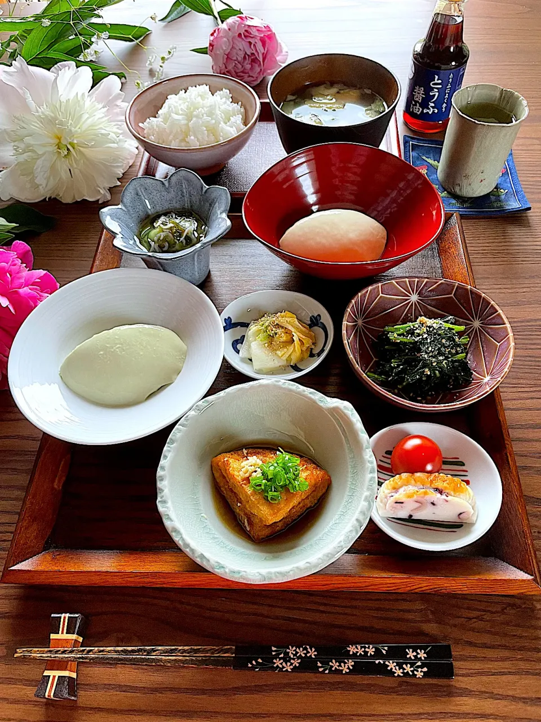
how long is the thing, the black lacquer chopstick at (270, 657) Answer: 23.4 centimeters
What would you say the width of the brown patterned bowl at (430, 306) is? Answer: 11.7 centimeters
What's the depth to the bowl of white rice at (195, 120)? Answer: 52.1 centimeters
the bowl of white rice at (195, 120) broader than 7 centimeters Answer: Yes
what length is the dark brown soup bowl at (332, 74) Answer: 10.6 centimeters
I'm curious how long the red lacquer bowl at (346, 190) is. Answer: 14.6 centimeters
